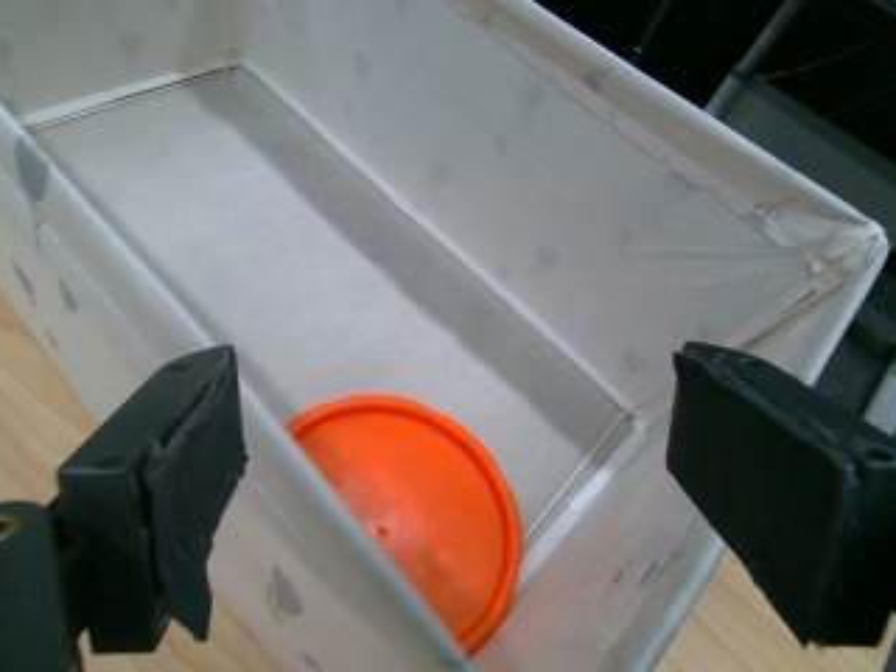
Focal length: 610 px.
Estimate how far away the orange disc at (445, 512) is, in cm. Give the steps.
Actual size ≈ 14.0 cm
Opposite edges: (353, 399), (512, 594)
Size in the image = sqrt((512 - 353)^2 + (594 - 399)^2) = 252 px
Depth = focal length * actual size / size in the image = 610 * 14.0 / 252 = 33.9 cm
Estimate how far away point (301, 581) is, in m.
0.177
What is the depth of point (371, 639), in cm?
15.8
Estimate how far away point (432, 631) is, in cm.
13.2
